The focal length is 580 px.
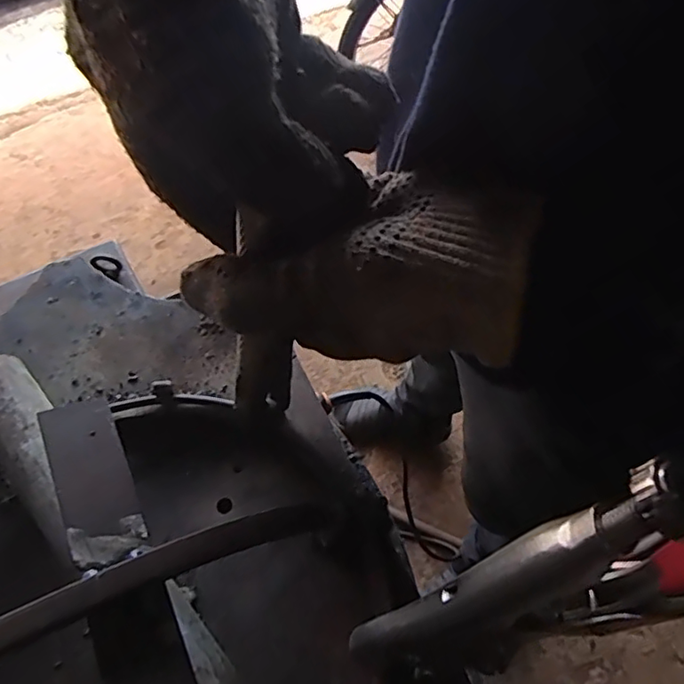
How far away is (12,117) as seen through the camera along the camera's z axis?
80.67 inches

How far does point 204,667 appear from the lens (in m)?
0.23

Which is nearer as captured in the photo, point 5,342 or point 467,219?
point 467,219

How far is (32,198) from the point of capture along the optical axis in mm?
1707

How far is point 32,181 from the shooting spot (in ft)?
5.81

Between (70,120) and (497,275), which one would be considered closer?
(497,275)

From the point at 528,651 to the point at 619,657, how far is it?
0.16 m

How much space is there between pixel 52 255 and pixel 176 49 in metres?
1.57

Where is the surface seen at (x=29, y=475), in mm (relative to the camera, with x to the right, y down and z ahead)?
(-139, 59, 259)

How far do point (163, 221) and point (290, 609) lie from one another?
144.0cm

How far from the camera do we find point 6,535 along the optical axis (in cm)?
30.3

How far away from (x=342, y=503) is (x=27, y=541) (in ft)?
0.54

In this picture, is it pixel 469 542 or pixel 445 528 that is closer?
pixel 469 542

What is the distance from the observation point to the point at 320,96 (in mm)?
229

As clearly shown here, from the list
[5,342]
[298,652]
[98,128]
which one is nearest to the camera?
[298,652]

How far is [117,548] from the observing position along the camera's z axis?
204 mm

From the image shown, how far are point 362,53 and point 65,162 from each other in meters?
0.98

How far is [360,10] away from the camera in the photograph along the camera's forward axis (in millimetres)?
1444

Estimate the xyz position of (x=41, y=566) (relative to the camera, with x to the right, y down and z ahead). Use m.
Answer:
(-0.151, 0.112, 0.292)

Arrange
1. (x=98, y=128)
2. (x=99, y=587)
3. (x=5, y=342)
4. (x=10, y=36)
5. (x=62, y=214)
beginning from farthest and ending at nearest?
1. (x=10, y=36)
2. (x=98, y=128)
3. (x=62, y=214)
4. (x=5, y=342)
5. (x=99, y=587)

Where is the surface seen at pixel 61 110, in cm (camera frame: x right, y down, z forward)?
(-98.8, -81.6, 205.6)

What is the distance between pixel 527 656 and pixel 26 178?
6.019 feet

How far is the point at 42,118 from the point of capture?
2.03 meters
